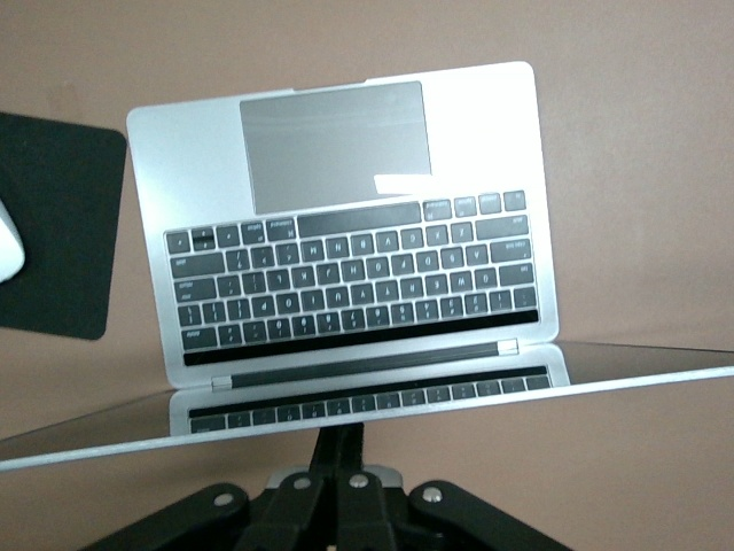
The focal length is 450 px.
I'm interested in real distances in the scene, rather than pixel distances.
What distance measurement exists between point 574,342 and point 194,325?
294 mm

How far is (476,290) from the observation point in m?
0.34

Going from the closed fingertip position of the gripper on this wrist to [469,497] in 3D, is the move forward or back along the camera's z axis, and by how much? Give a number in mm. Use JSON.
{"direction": "back", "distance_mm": 55}

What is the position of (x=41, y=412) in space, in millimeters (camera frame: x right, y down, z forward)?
(-257, 103, 344)

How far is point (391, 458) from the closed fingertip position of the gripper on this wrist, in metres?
0.20

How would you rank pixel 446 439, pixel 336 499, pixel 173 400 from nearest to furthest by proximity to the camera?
pixel 336 499, pixel 173 400, pixel 446 439

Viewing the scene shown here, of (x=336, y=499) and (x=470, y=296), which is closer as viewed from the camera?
(x=336, y=499)

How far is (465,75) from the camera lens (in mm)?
329

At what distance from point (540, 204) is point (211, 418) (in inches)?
10.61

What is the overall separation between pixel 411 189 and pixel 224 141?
143 mm

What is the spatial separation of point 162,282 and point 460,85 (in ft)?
0.88

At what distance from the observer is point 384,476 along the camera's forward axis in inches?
5.64

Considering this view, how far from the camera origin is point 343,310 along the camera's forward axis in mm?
338

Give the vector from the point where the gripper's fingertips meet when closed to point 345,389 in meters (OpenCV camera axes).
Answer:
(-0.008, 0.016, 0.156)

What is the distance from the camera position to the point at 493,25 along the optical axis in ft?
1.09

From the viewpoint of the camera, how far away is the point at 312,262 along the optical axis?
1.101 ft

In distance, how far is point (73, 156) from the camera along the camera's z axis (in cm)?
33.2

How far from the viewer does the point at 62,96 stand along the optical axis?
33.0cm

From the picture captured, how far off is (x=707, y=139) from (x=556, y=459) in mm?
275

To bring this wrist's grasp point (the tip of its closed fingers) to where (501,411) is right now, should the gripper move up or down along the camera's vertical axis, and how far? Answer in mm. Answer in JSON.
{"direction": "down", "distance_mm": 41}

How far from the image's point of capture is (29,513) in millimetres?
349

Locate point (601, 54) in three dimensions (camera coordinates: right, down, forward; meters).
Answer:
(0.175, -0.171, 0.334)

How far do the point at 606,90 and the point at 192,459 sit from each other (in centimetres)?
43.0

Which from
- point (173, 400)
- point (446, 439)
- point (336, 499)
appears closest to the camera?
point (336, 499)

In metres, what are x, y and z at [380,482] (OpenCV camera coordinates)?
(0.003, 0.054, 0.118)

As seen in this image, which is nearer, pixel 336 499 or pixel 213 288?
pixel 336 499
